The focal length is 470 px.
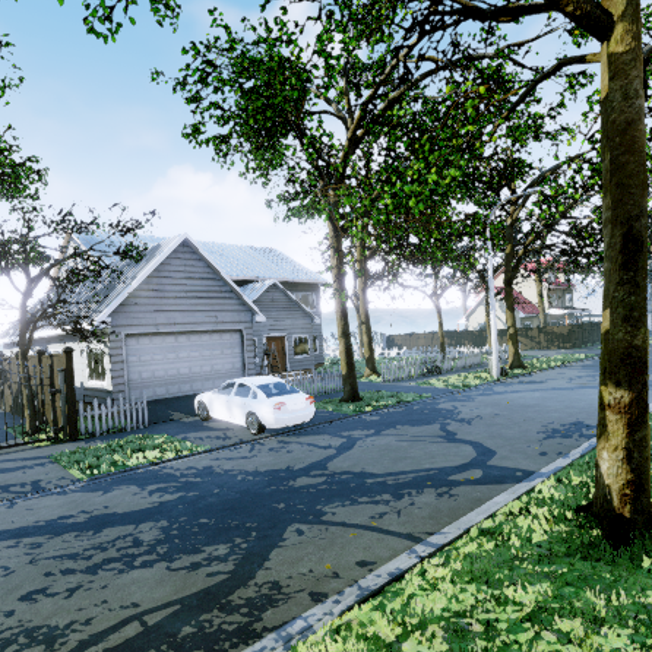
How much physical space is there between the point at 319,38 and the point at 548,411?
11564mm

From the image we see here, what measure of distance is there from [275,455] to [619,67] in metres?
8.97

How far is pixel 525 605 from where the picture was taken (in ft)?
14.1

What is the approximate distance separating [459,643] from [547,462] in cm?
604

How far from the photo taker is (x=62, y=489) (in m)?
8.92

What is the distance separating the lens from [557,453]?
955 centimetres

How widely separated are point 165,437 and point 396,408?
773 centimetres

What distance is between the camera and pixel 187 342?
58.5 ft

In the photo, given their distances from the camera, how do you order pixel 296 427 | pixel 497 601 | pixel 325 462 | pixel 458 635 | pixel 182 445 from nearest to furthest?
pixel 458 635 < pixel 497 601 < pixel 325 462 < pixel 182 445 < pixel 296 427

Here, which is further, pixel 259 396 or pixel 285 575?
pixel 259 396

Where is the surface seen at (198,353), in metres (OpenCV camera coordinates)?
(-5.05, 1.09, 18.11)

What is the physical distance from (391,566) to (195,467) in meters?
5.86

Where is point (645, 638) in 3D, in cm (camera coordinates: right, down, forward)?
(254, 249, 374)

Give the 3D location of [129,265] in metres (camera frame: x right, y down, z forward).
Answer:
(-8.25, -2.50, 19.32)

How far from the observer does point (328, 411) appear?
15948 mm

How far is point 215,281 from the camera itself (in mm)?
18772

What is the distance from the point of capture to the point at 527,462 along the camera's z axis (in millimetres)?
9022

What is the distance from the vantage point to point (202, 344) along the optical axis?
18273 millimetres

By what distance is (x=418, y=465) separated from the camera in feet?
30.0

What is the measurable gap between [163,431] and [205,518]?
7245 mm

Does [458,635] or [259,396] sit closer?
[458,635]

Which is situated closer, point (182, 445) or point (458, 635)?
point (458, 635)

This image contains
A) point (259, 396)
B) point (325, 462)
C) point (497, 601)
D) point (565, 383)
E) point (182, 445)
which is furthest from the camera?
point (565, 383)
